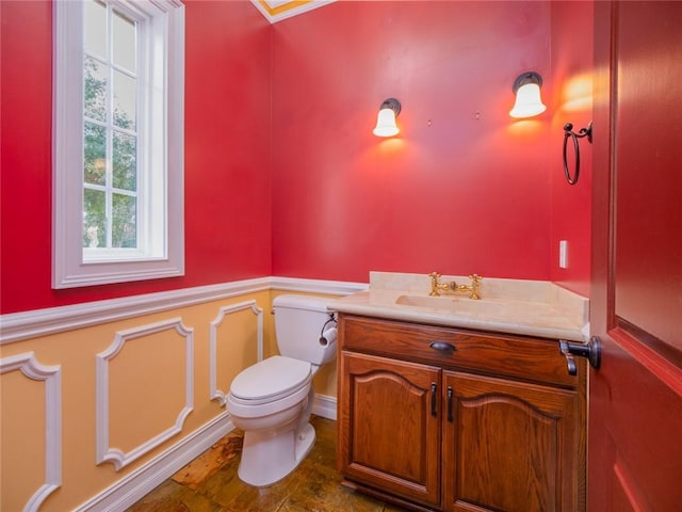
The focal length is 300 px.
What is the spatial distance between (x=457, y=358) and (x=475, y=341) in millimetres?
97

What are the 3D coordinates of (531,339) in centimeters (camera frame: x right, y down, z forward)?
(66, 29, 104)

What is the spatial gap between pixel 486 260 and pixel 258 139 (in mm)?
1679

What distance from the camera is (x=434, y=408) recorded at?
1.18 meters

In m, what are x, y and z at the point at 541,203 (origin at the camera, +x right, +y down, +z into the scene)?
(1.03, -0.27, 1.52)

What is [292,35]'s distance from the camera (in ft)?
6.90

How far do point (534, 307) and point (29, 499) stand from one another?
2107mm

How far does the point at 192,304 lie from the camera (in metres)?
1.62

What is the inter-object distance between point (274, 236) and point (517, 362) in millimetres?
1691

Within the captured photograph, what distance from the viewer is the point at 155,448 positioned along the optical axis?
4.69 feet

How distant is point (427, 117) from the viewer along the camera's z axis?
1750 mm

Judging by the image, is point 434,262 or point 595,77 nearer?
point 595,77

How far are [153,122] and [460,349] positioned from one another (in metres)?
1.78

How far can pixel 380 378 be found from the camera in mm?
1286

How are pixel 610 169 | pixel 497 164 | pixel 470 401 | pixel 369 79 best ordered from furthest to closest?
pixel 369 79, pixel 497 164, pixel 470 401, pixel 610 169

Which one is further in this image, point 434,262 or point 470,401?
point 434,262

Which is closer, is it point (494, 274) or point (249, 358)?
point (494, 274)

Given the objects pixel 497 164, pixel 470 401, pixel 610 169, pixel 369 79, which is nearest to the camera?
pixel 610 169

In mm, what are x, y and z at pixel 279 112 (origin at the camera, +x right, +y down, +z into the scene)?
(-446, -1044, 2170)

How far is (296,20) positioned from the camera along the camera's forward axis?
209 cm

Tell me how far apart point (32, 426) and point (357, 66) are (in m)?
2.35

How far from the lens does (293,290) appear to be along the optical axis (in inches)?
84.0

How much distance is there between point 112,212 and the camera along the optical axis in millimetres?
1369
